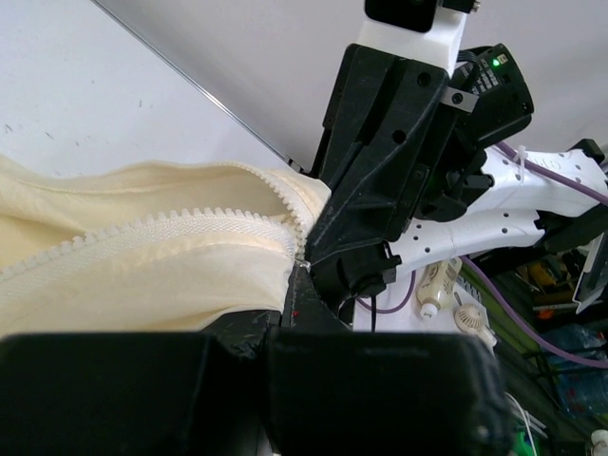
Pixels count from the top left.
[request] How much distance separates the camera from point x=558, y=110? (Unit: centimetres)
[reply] roughly 62.0 cm
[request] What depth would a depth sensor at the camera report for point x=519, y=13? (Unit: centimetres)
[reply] roughly 53.4 cm
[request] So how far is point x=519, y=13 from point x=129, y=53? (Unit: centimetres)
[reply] roughly 58.5 cm
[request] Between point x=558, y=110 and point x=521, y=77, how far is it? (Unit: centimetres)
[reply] roughly 45.8 cm
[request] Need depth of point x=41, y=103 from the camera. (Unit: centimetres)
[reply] roughly 43.7 cm
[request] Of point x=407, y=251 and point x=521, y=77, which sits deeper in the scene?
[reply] point x=407, y=251
